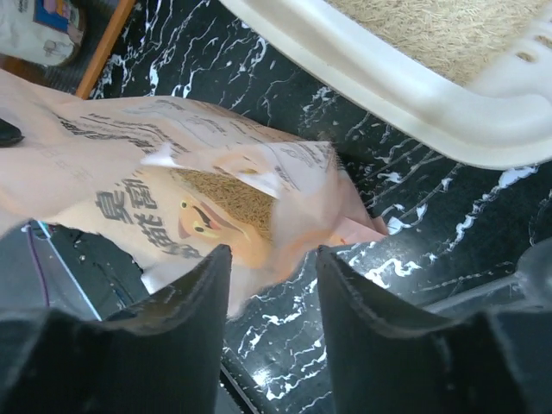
the spot at (234, 54) distance to camera = 40.3 cm.
estimated depth of the spot at (21, 153) = 15.1 cm.
more remote of the spot at (424, 159) and the spot at (42, 319) = The spot at (424, 159).
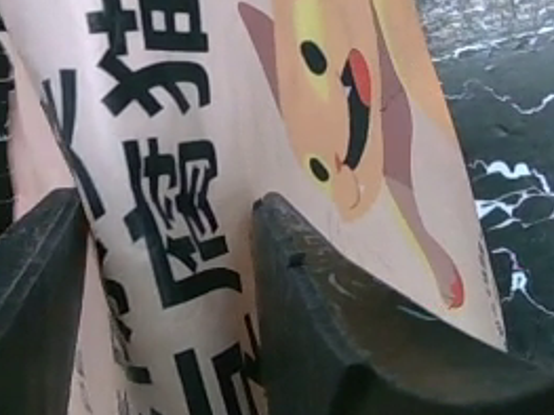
the spot at (125, 43) distance to camera = 12.4 cm.
estimated depth of the spot at (165, 312) = 13.0 cm.
more remote of the spot at (331, 66) and the spot at (249, 331) = The spot at (331, 66).
